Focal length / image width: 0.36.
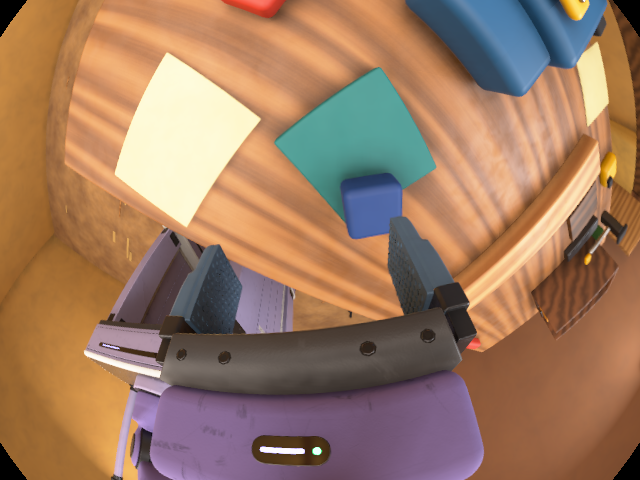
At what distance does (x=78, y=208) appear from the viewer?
3.416ft

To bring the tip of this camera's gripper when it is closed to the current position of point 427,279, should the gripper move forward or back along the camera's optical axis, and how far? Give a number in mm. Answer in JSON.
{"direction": "back", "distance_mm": 50}

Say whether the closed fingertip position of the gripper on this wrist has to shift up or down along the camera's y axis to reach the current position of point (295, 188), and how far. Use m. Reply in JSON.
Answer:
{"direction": "up", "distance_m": 0.069}

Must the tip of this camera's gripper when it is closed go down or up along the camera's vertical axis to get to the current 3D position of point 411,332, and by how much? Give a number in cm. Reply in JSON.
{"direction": "down", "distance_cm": 1.7}

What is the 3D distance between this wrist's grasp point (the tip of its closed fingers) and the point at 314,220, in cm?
16.0

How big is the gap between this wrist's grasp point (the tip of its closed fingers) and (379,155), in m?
0.15

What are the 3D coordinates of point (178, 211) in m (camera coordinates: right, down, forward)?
(-0.188, -0.038, 0.262)

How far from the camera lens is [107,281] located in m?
1.43

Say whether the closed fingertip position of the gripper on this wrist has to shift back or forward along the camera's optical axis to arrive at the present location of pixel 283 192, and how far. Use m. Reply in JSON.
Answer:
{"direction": "forward", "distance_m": 0.130}

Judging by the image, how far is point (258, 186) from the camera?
0.25 meters

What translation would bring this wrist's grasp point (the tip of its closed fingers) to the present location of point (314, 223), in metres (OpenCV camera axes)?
(0.000, -0.031, 0.159)

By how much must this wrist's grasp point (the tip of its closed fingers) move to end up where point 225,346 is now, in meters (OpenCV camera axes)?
(-0.023, 0.024, -0.068)

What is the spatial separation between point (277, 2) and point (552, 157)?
1.468 ft

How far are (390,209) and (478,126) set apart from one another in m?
0.17

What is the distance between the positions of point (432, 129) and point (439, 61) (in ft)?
0.27

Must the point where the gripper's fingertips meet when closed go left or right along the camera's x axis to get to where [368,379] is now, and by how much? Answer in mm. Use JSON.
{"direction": "right", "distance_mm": 20}

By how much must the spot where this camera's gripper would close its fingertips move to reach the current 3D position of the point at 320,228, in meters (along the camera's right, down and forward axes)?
(0.008, -0.024, 0.165)

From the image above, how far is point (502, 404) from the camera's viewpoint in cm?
108.4

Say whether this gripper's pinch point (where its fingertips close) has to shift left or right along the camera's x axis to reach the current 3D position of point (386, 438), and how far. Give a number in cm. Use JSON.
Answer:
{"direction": "right", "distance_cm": 2.2}

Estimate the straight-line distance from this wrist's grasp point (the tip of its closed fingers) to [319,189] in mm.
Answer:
128
